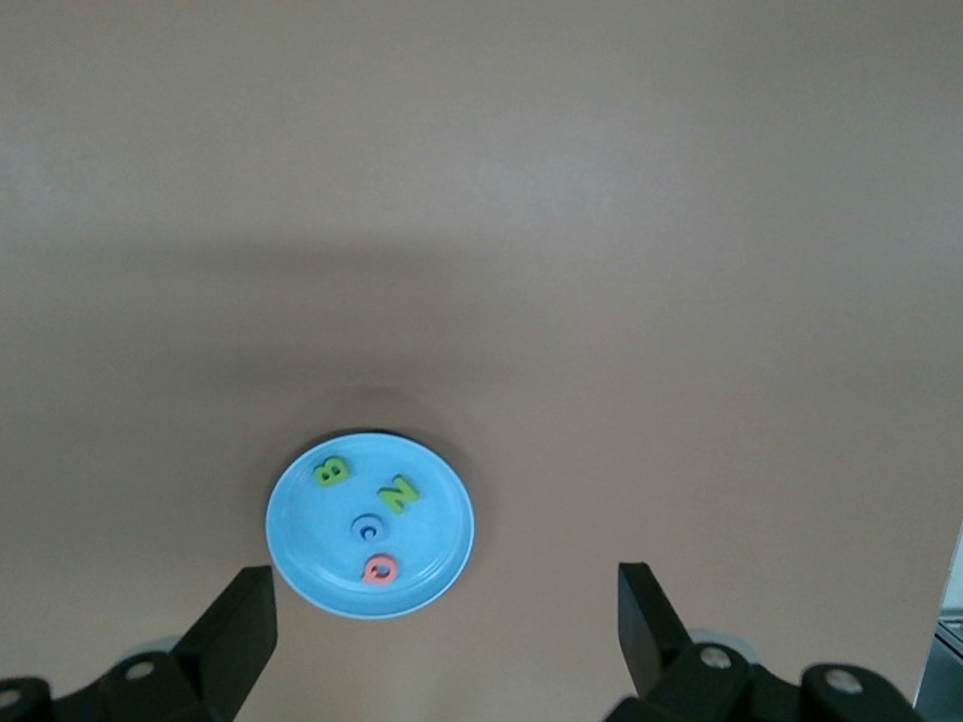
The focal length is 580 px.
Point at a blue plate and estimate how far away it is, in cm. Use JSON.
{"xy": [301, 540], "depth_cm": 57.0}
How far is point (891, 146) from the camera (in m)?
0.53
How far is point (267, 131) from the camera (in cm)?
49.0
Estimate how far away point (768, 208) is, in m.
0.54
